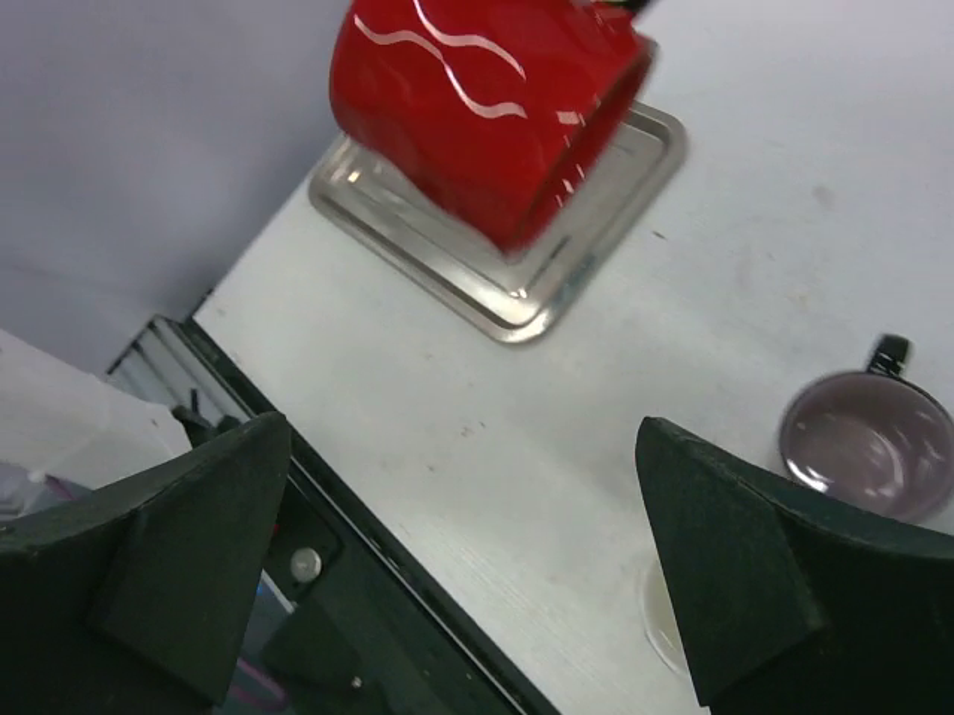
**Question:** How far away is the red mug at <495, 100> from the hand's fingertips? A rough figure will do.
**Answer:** around 10 cm

